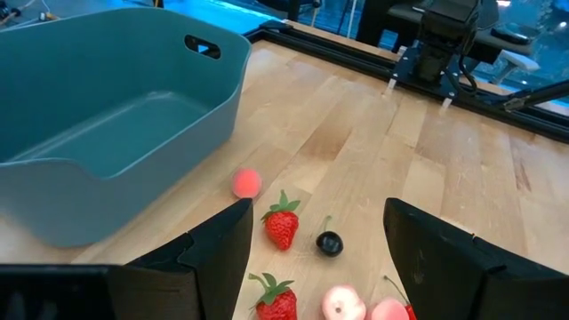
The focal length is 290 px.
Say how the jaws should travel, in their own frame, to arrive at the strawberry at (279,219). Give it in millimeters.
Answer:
18 left; 85 down; 138 forward
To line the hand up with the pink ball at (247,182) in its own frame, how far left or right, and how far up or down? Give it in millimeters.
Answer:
52 left; 68 down
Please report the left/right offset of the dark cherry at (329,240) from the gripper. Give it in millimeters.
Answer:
29 right
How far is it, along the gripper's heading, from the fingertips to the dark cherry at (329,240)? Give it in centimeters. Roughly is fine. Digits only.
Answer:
13
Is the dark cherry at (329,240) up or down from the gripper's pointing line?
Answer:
down
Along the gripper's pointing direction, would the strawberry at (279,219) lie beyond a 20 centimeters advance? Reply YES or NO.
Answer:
NO
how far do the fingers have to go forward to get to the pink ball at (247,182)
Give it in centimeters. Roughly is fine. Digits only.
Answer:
18
